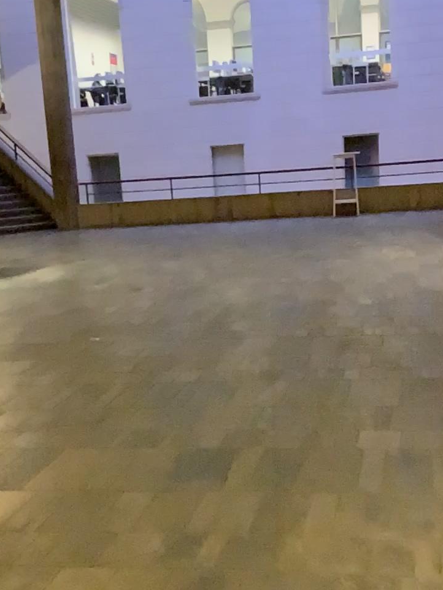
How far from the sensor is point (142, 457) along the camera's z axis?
4640 mm

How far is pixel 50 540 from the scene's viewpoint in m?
3.67

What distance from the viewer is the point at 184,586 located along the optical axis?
3196mm

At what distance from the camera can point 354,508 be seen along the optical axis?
3.81m

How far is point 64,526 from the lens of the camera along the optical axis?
12.5 ft

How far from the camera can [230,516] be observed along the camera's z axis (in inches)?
150
